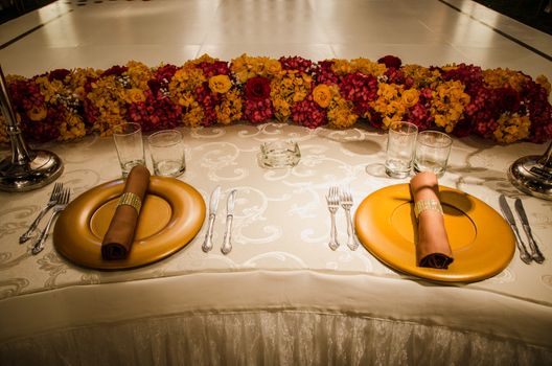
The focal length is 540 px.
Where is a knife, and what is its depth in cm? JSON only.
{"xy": [514, 229], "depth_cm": 109.1}
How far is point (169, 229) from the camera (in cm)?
106.3
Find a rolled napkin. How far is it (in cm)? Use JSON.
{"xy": [430, 223], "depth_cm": 101.2}
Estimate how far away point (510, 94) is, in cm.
140.3
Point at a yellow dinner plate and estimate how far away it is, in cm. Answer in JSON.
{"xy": [461, 226], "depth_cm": 106.7}
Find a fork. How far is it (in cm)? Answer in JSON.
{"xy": [54, 212], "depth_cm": 113.5}
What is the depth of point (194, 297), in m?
0.986
